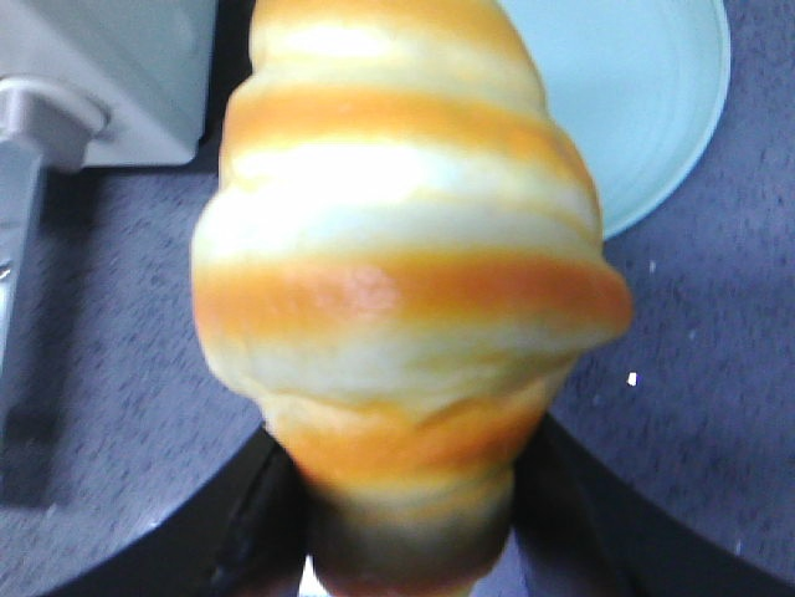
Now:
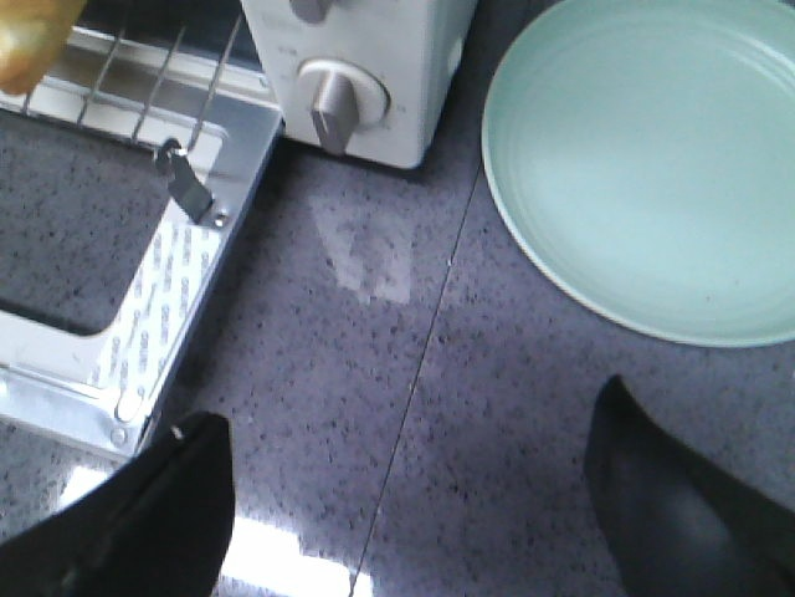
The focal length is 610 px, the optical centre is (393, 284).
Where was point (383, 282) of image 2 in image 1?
hidden
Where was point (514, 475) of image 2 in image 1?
hidden
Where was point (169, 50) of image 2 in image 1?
out of view
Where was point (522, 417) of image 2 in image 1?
hidden
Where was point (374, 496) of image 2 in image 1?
hidden
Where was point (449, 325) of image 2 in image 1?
hidden
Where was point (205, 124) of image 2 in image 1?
out of view
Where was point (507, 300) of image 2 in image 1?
hidden
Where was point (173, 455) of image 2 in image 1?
on the gripper
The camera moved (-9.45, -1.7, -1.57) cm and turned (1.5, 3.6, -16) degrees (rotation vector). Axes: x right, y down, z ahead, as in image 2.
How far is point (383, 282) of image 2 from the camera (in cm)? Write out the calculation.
Match in image 1: hidden, so can't triangulate
Estimated depth: about 29.3 cm
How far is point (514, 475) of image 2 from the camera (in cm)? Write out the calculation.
Match in image 1: hidden, so can't triangulate
Estimated depth: about 26.7 cm
